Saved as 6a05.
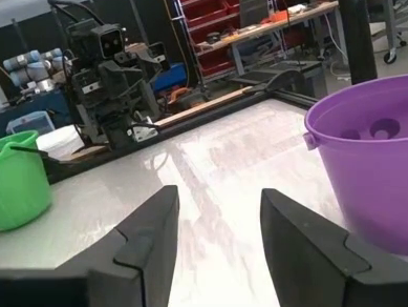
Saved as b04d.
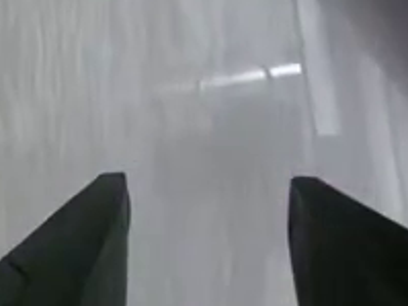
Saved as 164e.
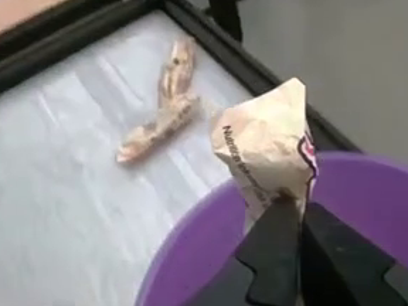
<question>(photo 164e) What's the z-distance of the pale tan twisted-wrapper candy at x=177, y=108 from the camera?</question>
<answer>386 mm</answer>
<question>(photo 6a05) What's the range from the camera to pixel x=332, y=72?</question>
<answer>3658 mm</answer>
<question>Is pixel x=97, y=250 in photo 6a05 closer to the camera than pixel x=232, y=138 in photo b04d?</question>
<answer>yes</answer>
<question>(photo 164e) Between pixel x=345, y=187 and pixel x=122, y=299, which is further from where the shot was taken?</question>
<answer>pixel x=122, y=299</answer>
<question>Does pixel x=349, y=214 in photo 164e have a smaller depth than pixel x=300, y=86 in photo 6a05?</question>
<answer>yes</answer>
